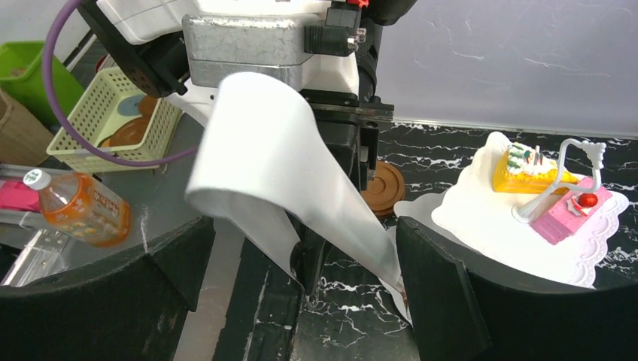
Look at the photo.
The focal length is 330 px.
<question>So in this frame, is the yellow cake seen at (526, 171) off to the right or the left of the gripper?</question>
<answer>right</answer>
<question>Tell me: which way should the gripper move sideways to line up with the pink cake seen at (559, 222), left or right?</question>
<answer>right</answer>
